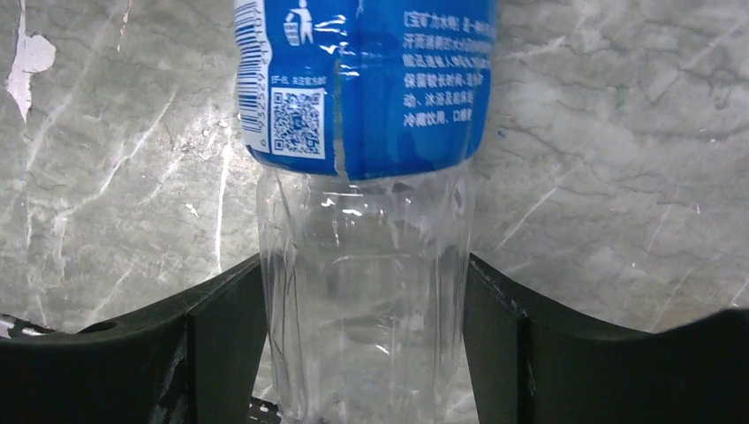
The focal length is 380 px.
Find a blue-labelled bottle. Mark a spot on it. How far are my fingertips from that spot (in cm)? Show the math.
Where the fingertips would meet: at (366, 258), depth ≈ 14.9 cm
Blue-labelled bottle: at (365, 75), depth ≈ 7.3 cm
Forward = object depth - fingertip depth = 7.3 - 14.9 = -7.6 cm
Right of the fingertips ≈ 0.3 cm
Down from the fingertips ≈ -4.4 cm
Total distance = √(forward² + right² + down²) = √((-7.6)² + 0.3² + (-4.4)²) = 8.8 cm
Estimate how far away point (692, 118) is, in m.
0.127
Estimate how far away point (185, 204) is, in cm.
15.4
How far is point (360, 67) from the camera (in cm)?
7.3
